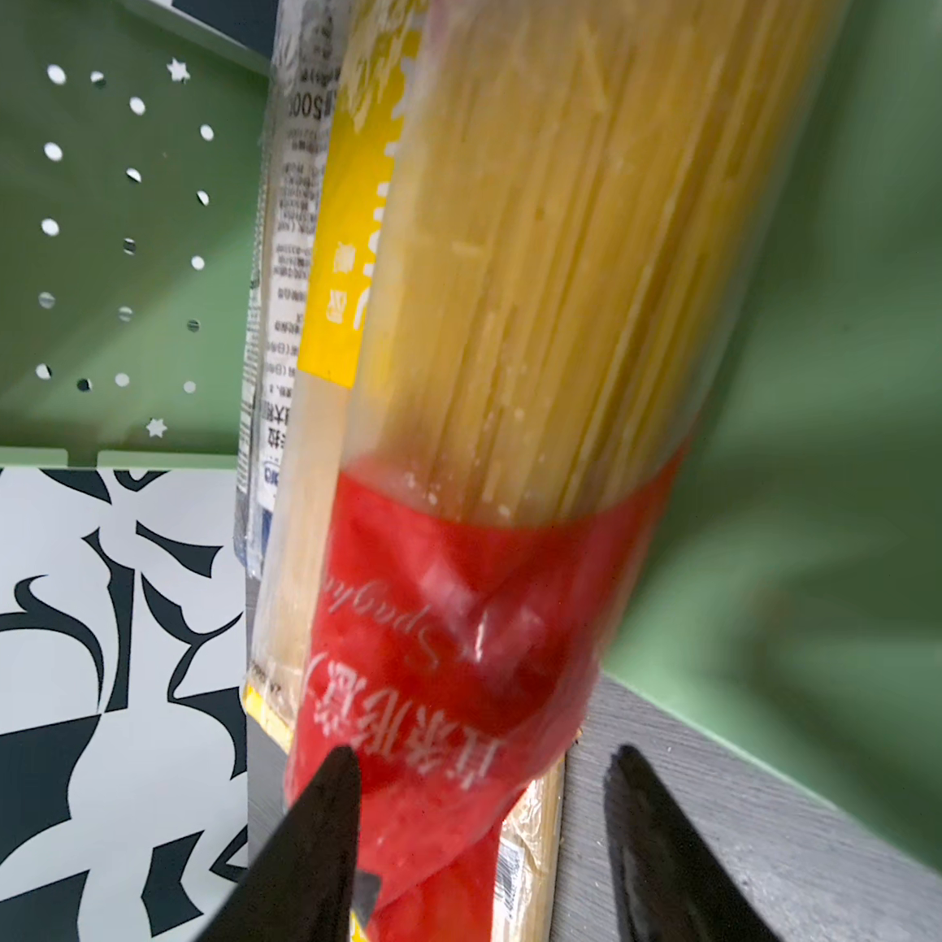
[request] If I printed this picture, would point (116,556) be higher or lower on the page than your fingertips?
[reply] higher
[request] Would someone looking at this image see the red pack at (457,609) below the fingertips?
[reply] no
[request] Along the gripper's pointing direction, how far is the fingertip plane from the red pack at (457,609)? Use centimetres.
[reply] 0.8
